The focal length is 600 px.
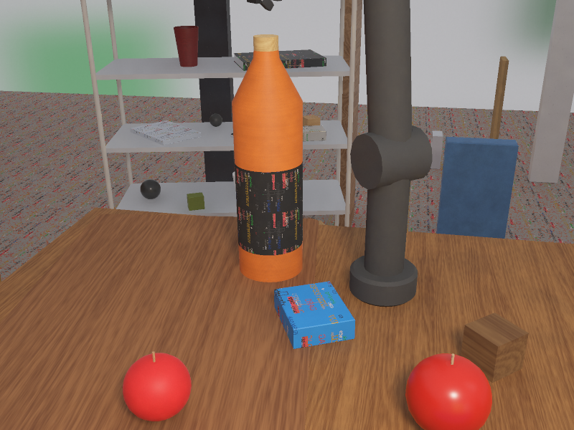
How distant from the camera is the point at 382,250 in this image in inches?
28.82

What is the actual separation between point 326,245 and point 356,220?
2.031 metres

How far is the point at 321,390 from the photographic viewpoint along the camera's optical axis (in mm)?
606

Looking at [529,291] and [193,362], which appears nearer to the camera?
[193,362]

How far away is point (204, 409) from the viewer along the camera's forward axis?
0.582 meters

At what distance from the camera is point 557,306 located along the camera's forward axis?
2.442 feet

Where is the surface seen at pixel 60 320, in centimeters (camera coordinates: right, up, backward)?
(-27.1, -12.7, -72.4)

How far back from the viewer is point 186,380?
0.560 meters

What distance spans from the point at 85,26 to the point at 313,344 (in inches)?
51.76

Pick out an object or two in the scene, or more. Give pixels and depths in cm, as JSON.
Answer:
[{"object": "block", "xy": [494, 346], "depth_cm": 60.1}, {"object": "bottle", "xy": [268, 167], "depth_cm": 73.8}, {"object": "box", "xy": [313, 314], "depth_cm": 68.3}]

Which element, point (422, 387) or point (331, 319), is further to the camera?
point (331, 319)

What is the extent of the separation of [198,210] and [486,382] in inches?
57.64

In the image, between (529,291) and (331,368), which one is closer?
(331,368)

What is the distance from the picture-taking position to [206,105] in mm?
2211

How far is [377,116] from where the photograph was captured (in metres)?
0.677

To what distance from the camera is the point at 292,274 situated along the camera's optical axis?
0.812 meters

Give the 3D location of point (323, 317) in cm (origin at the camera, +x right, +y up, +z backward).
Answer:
(4.1, -11.5, -67.7)

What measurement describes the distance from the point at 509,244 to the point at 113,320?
22.58 inches
